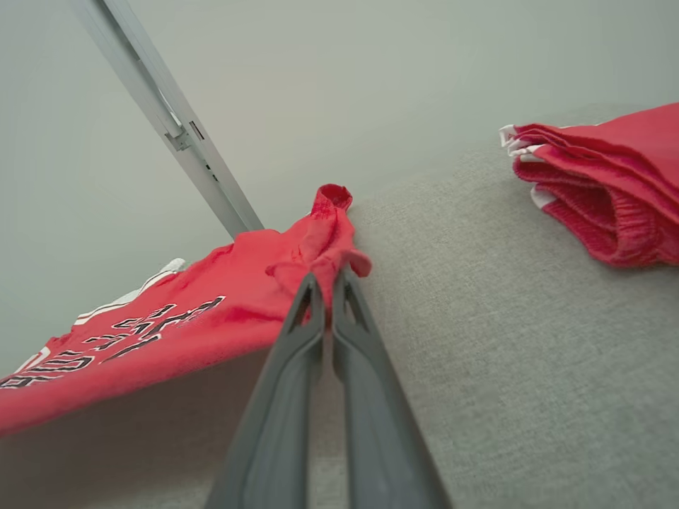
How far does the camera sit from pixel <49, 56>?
0.52 m.
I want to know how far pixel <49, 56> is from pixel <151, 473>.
0.67 m.
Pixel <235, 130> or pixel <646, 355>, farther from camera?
Pixel <235, 130>.
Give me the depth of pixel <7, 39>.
0.50 m.
